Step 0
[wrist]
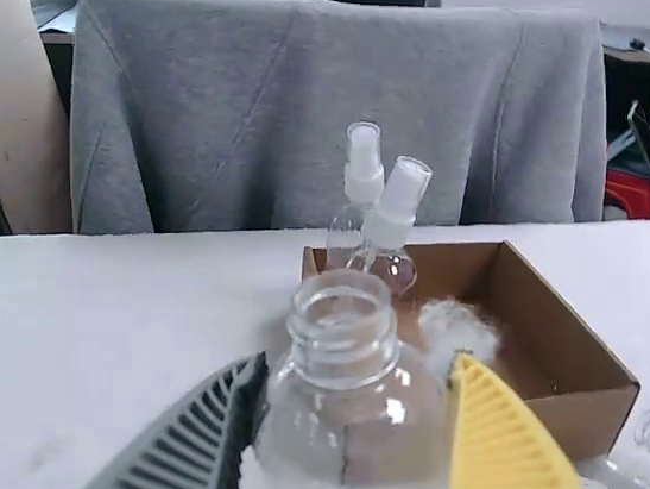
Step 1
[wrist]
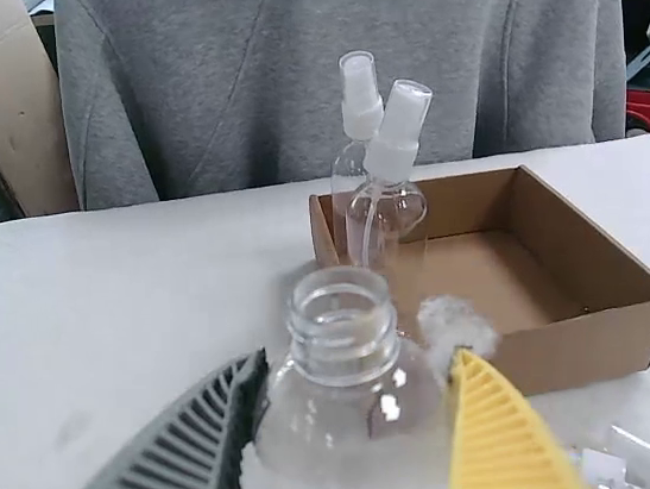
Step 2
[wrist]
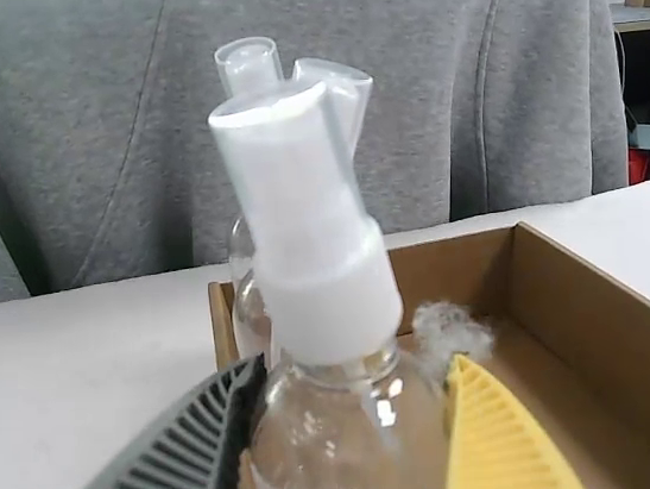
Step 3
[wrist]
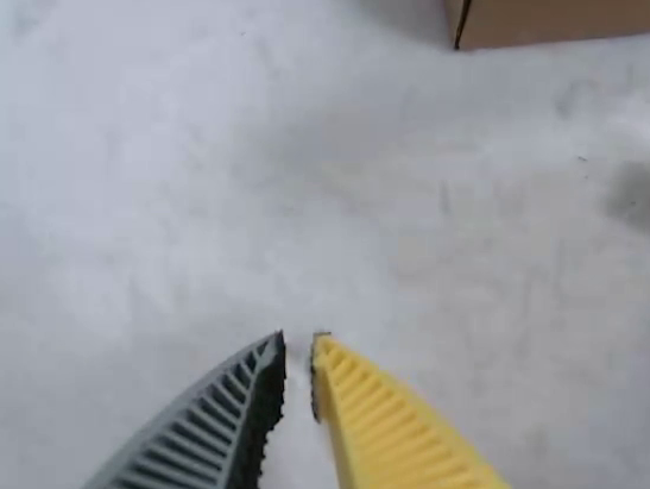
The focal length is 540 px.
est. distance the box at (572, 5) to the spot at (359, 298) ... 12 centimeters.
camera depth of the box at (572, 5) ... 18 centimeters.
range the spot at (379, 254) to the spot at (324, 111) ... 5 centimeters.
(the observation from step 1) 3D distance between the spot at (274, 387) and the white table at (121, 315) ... 26 centimeters.
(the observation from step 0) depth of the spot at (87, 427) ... 29 centimeters.
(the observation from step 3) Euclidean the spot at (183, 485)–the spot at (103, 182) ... 12 centimeters.
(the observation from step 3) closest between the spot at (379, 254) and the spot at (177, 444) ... The spot at (177, 444).
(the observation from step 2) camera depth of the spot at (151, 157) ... 35 centimeters.
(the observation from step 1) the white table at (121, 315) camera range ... 34 centimeters.
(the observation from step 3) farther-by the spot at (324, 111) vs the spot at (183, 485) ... 10 centimeters.
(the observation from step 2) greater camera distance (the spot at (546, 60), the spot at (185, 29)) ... The spot at (546, 60).
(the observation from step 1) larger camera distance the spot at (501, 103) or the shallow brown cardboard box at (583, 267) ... The spot at (501, 103).
